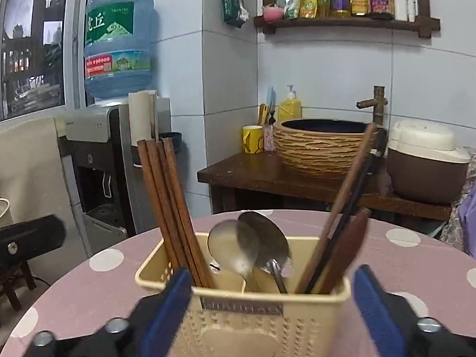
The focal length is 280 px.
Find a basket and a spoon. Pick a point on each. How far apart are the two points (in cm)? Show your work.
Basket: pixel (260, 344), depth ≈ 17.8 cm
Spoon: pixel (272, 257), depth ≈ 21.6 cm
Offset in the image plane ≈ 5.8 cm
Depth offset = 21.6 - 17.8 = 3.8 cm
Total distance = √(offset in the image plane² + depth offset²) = √(5.8² + 3.8²) = 6.9 cm
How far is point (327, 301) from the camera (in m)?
0.153
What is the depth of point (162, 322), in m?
0.080
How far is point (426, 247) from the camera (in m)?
0.462
